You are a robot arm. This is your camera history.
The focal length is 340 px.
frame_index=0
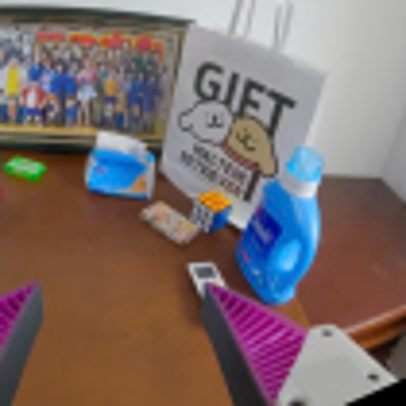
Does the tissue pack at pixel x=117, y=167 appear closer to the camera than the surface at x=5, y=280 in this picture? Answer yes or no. no
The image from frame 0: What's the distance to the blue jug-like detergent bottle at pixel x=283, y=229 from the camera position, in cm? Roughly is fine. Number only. 51
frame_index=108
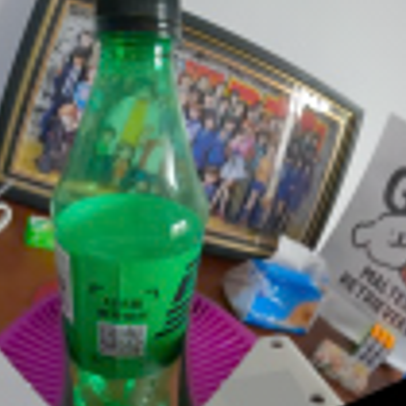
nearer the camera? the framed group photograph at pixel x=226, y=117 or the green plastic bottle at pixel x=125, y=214 green plastic bottle
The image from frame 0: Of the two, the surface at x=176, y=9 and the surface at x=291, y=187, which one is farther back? surface at x=176, y=9
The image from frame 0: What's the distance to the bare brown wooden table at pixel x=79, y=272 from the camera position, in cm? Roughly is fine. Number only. 50
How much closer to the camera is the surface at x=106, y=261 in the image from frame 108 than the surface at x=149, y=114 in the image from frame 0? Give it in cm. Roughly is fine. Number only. 72
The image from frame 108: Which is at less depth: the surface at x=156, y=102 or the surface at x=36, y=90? surface at x=156, y=102
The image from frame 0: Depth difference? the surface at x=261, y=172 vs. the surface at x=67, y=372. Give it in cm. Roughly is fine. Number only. 26
